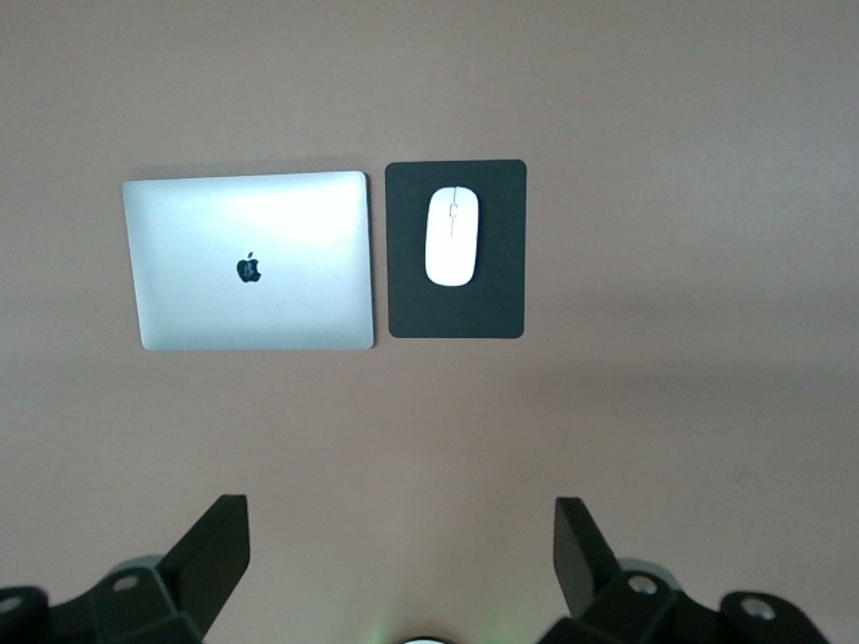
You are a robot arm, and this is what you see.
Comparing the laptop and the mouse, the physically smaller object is the mouse.
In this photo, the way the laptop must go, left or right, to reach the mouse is right.
